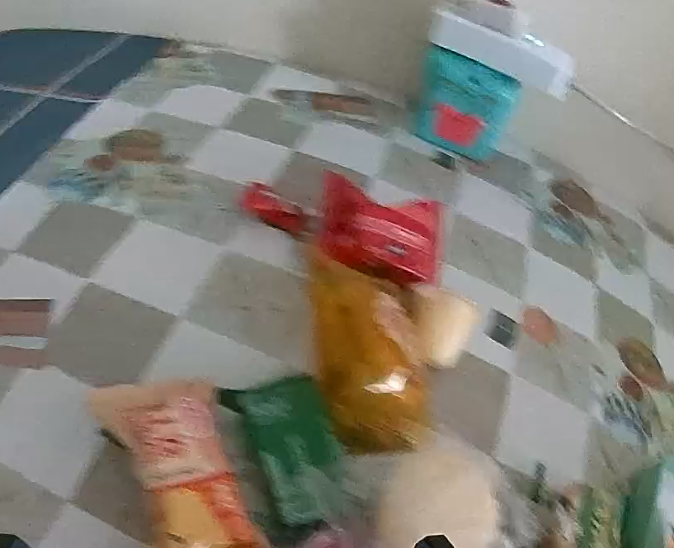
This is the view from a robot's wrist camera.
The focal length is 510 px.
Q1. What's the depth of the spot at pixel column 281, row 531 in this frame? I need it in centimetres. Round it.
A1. 20

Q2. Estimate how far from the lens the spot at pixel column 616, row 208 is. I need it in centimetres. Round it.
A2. 46

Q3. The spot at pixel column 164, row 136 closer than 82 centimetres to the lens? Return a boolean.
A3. True

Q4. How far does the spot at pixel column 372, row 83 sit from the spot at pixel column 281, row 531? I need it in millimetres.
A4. 424

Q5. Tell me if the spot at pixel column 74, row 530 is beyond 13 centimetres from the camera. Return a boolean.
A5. True

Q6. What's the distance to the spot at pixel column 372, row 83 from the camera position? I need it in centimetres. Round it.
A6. 49

